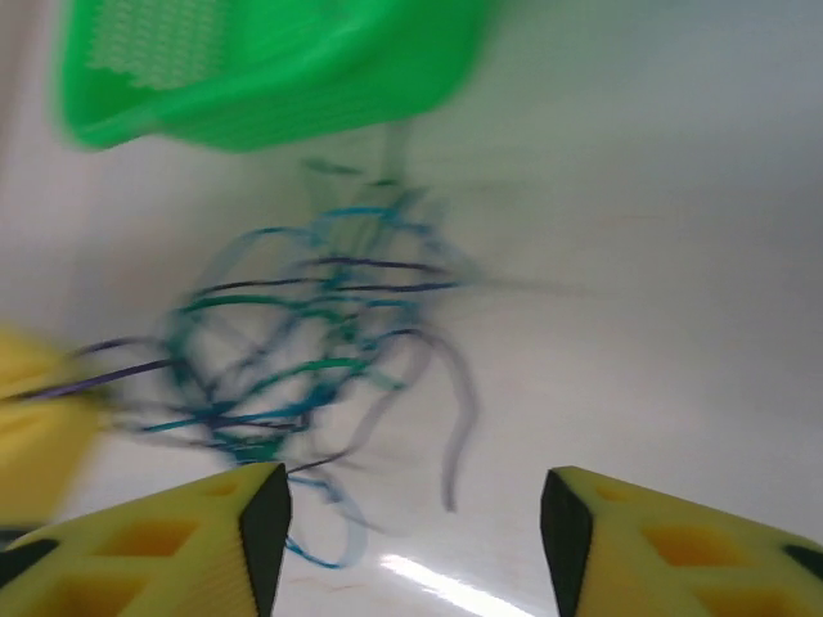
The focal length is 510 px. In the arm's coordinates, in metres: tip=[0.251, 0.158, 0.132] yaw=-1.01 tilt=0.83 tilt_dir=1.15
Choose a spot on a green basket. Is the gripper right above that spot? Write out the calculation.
Green basket: pixel (255, 95)
Going straight down, the gripper lands at: (577, 448)
Offset right in the picture ~ -0.092 m
Offset up in the picture ~ 0.132 m
Picture right, in the arm's axes = (cos(yaw), sin(yaw)) = (cos(-1.01), sin(-1.01)) = (0.532, -0.847)
Picture up, in the arm's axes = (-sin(yaw), cos(yaw)) = (0.847, 0.532)
Move = offset right * picture right + offset up * picture up = -0.092 * (0.532, -0.847) + 0.132 * (0.847, 0.532) = (0.063, 0.148) m
Target = tip + move = (0.251, 0.158) + (0.063, 0.148) = (0.314, 0.306) m
Length of the move = sqrt(0.063**2 + 0.148**2) = 0.161 m
Lined up (within 0.02 m)? 0.161 >= 0.02, so no
